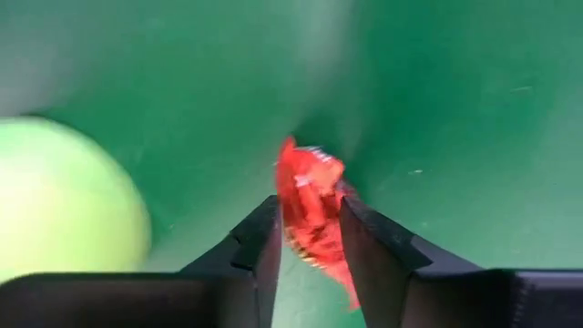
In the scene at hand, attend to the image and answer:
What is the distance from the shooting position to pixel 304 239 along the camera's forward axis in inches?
4.28

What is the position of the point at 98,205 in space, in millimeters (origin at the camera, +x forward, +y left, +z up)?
(135, 88, -20)

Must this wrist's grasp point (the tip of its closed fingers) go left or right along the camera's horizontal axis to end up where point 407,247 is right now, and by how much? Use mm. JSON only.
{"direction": "right", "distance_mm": 17}

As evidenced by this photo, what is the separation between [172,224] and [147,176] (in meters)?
0.027

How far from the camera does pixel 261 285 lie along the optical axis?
0.067 m

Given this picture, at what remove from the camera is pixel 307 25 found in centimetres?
9.2

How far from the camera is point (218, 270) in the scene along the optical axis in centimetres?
5.9

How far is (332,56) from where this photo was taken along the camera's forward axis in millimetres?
95

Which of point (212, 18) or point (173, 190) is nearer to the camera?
point (212, 18)

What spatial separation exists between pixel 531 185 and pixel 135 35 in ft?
0.484

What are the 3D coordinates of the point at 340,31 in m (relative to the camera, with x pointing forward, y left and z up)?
(0.091, -0.016, 0.040)

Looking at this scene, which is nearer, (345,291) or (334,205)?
(334,205)

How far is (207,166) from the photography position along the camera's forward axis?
0.124 m

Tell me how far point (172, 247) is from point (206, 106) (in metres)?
0.080

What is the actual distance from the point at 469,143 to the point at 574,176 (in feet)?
0.112

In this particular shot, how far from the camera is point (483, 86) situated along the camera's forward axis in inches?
3.52

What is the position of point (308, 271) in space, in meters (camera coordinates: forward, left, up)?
(0.138, -0.009, -0.051)

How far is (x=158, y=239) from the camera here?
15.1cm

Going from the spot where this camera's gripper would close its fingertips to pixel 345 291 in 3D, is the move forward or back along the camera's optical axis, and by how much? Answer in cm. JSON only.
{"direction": "forward", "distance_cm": 2.9}

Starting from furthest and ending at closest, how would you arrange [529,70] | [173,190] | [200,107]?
[173,190] → [200,107] → [529,70]

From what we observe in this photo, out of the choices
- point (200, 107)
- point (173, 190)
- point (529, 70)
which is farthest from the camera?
point (173, 190)

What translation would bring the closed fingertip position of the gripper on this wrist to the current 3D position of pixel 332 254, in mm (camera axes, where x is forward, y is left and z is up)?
(1, -5, -16)

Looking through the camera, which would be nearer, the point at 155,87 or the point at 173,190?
the point at 155,87

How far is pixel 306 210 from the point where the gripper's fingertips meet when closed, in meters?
0.007

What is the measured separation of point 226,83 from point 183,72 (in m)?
0.017

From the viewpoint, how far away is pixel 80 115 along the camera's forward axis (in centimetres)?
12.8

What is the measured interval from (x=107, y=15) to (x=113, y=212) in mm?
85
